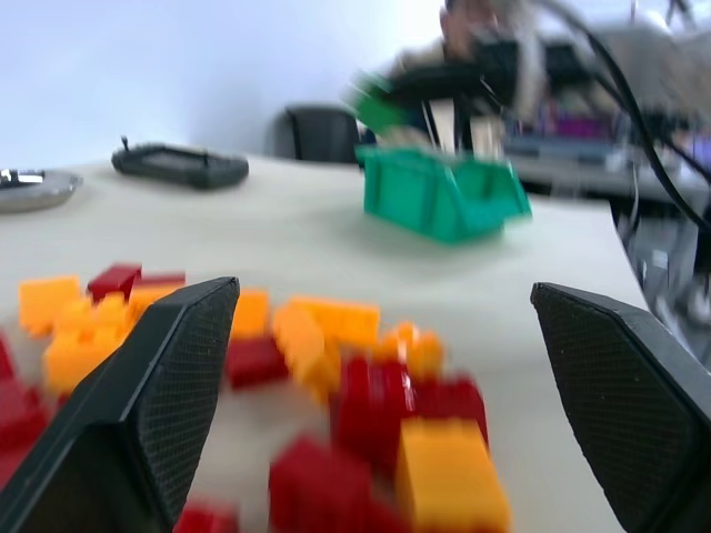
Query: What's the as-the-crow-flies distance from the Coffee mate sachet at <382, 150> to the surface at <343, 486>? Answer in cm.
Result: I can't find the Coffee mate sachet in this picture.
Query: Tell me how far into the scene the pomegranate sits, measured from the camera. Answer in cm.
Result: There isn't a pomegranate in this view.
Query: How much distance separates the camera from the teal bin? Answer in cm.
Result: Approx. 44.7 cm.
